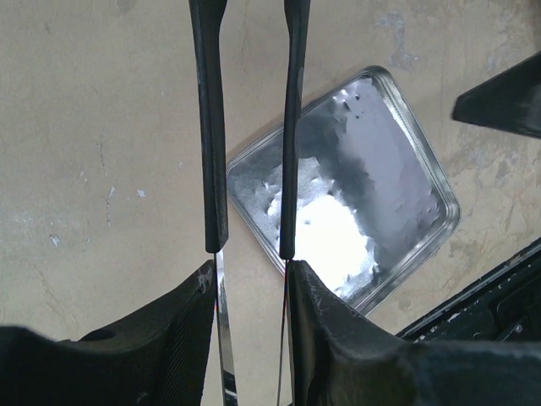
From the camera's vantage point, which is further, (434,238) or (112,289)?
(434,238)

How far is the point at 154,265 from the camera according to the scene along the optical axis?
0.297 meters

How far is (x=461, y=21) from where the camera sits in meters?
0.368

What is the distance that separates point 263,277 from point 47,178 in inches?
7.38

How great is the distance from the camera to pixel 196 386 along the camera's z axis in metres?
0.106

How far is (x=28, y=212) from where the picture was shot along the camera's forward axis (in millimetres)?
271

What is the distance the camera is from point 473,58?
374 millimetres

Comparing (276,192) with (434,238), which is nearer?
(276,192)

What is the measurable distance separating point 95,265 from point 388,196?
0.264 m

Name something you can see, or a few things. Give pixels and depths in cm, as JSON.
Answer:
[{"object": "silver tin", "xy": [388, 169], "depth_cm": 34.6}]

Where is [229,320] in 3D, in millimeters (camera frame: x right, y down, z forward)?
(-36, 102, 316)

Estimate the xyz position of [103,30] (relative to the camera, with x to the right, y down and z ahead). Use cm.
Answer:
(-12.7, -13.2, 27.9)

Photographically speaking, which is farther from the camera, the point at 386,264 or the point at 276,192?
the point at 386,264

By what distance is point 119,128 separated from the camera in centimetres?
28.5

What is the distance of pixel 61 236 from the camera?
0.277 meters

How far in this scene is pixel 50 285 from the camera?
27.7 centimetres

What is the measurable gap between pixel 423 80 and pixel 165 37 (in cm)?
24.6

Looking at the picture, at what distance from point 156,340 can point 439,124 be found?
1.212 feet
